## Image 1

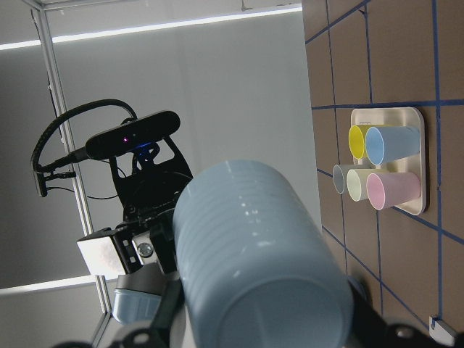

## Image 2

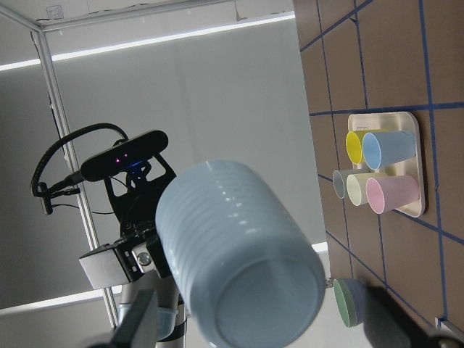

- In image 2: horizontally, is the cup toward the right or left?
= right
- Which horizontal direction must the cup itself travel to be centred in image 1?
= left
